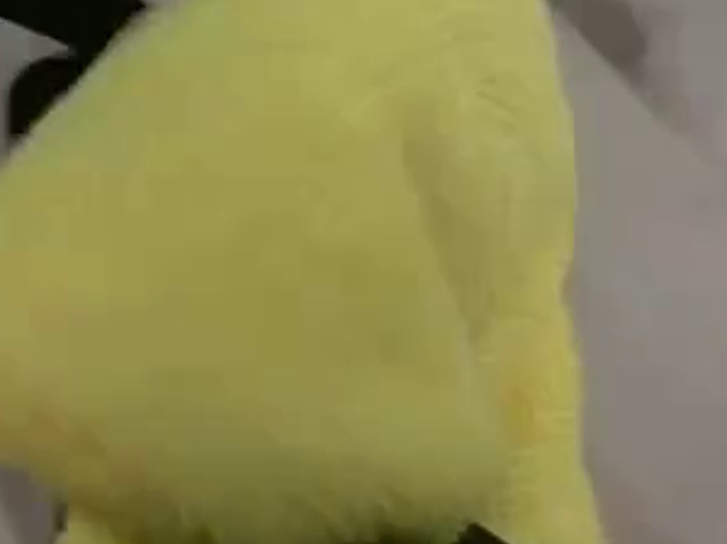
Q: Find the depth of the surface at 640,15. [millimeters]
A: About 140 mm.
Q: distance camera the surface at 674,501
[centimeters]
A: About 10.6 cm.
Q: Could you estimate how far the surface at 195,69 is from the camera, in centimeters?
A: About 8.5 cm.
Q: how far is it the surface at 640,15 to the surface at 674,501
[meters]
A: About 0.078 m.
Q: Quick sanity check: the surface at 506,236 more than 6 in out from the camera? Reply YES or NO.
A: NO.
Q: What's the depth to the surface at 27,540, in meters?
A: About 0.114 m.
